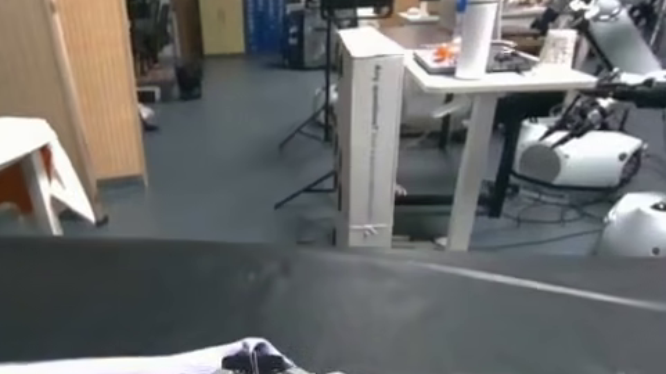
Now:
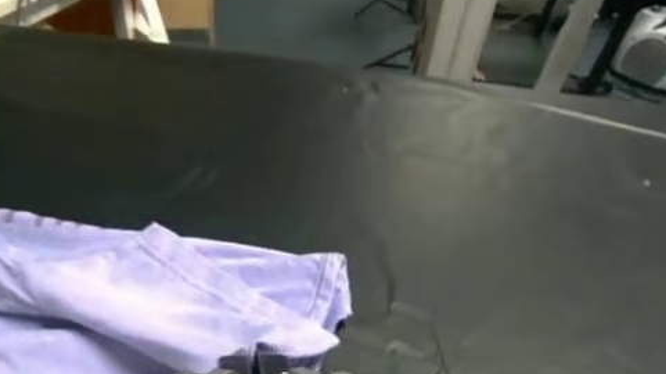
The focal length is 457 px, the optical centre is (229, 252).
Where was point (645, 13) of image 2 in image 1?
[526, 125]
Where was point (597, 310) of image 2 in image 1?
out of view
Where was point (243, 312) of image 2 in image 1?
out of view
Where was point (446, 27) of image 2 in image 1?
[358, 163]
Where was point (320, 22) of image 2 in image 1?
[248, 157]
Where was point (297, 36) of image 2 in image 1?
[227, 172]
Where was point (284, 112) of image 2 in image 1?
[180, 317]
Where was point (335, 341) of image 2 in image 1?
out of view
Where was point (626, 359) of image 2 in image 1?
out of view
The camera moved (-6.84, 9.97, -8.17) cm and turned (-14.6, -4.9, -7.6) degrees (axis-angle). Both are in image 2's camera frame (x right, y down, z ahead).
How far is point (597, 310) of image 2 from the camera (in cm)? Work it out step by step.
In image 1: out of view, so can't triangulate
Depth ≈ 29.6 cm
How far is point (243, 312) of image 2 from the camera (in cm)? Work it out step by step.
In image 1: out of view, so can't triangulate
Depth ≈ 27.2 cm
